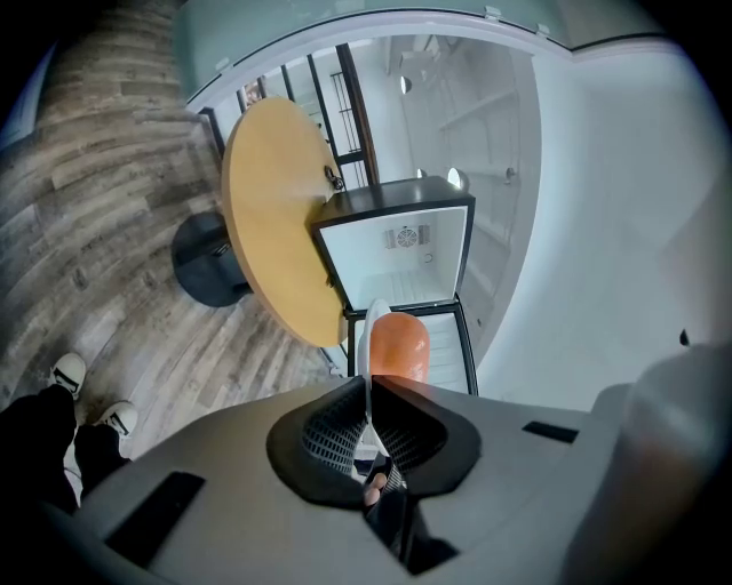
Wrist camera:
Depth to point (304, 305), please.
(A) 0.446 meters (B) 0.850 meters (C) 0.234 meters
A
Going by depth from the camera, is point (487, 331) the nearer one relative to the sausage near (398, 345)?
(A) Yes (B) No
B
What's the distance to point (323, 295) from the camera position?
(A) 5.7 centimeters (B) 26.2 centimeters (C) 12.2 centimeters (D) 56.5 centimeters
D
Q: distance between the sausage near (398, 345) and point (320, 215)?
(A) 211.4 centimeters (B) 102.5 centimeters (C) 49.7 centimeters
C
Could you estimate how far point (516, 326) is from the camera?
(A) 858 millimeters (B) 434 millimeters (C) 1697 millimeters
C
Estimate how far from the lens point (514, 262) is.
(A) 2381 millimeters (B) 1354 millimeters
B
